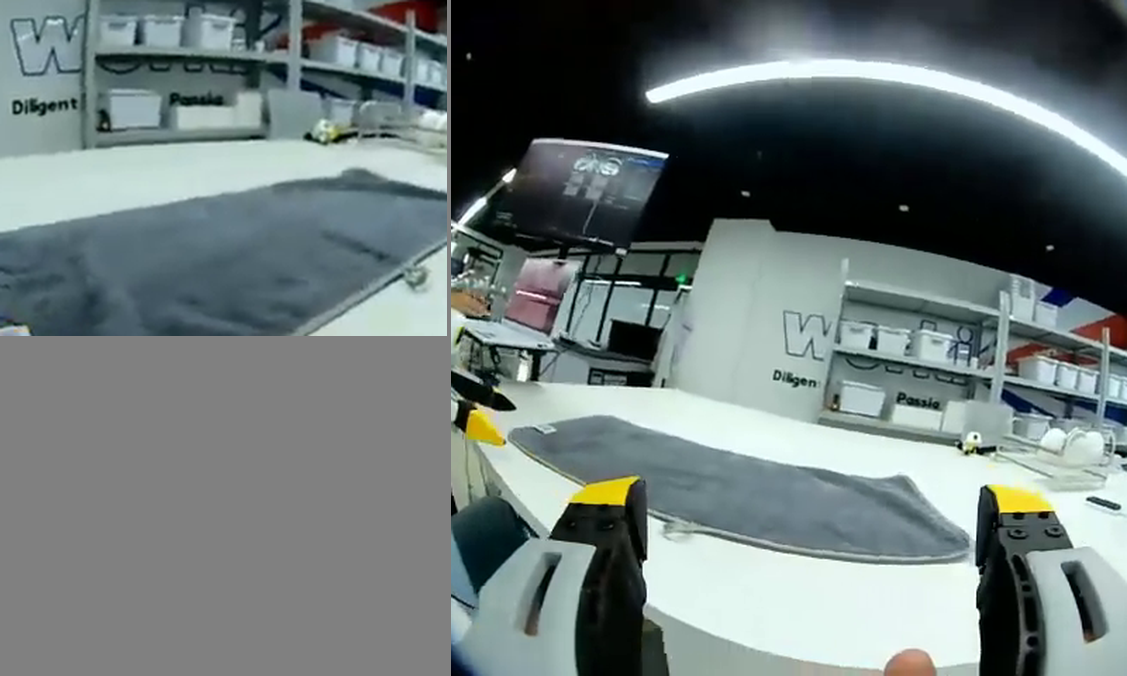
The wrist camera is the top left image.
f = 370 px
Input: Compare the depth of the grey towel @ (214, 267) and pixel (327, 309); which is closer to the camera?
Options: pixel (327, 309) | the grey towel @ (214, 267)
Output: pixel (327, 309)
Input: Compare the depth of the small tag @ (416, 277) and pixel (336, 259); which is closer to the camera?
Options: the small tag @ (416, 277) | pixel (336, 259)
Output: the small tag @ (416, 277)
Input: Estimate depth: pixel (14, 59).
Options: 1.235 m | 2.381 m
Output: 2.381 m
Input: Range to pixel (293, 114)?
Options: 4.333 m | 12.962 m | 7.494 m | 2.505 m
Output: 2.505 m
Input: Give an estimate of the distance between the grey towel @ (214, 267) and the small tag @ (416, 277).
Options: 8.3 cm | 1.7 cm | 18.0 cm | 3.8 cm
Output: 18.0 cm
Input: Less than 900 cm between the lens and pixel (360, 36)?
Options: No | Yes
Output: Yes
